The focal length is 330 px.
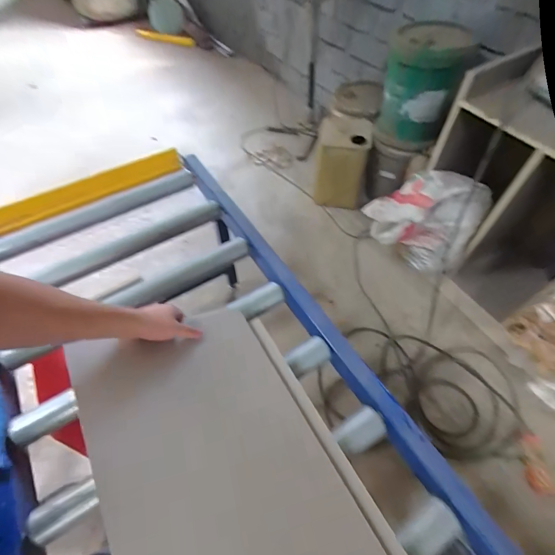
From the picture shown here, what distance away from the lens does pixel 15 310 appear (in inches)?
13.97

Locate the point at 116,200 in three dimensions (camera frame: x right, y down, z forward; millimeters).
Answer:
(-490, -233, 1005)

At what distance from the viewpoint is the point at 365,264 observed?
145.9cm

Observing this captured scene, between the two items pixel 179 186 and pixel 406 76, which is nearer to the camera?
pixel 179 186

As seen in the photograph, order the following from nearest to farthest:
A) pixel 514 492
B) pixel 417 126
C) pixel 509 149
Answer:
pixel 509 149 → pixel 514 492 → pixel 417 126

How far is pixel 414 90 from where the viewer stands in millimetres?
1287

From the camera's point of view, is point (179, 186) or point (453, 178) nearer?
point (179, 186)

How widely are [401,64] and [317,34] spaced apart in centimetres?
81.8

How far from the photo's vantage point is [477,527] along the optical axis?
52.3 cm

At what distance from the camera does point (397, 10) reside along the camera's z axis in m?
1.628

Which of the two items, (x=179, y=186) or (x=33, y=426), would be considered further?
(x=179, y=186)

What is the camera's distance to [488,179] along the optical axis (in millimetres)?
1033

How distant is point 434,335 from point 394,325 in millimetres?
166

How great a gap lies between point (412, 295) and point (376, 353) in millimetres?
310

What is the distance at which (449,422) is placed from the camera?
3.868 ft

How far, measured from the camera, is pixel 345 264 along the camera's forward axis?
1.473 m

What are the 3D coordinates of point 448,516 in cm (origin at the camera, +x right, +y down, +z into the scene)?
(27.8, 39.0, 53.9)

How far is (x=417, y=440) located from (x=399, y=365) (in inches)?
27.86

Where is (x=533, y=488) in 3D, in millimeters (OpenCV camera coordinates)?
(811, 668, 1046)

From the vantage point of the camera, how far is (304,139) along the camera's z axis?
6.673ft

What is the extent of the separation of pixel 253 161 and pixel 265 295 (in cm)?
147.4

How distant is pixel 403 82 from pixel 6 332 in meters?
1.448

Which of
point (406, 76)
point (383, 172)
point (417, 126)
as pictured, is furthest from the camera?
point (383, 172)
